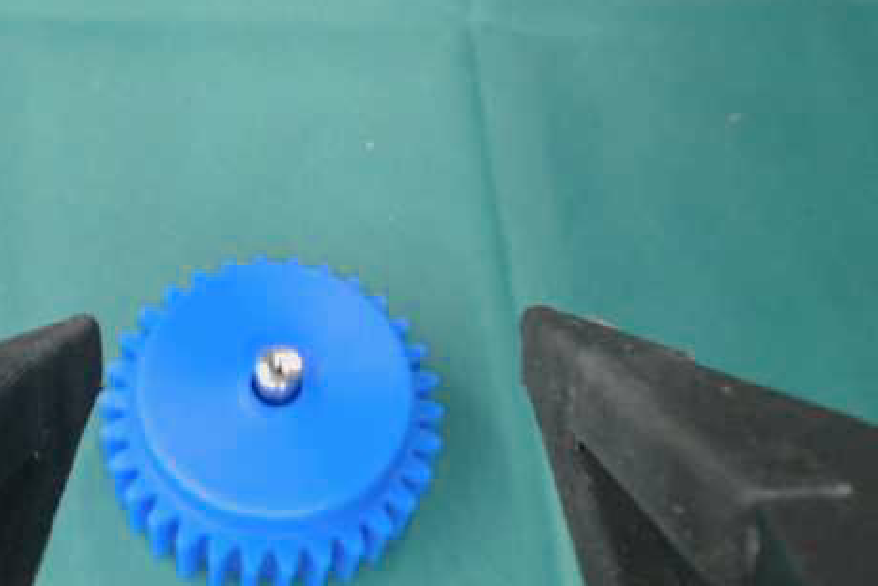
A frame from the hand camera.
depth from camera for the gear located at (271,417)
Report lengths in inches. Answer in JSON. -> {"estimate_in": 12.3}
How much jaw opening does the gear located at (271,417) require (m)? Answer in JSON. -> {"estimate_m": 0.089}
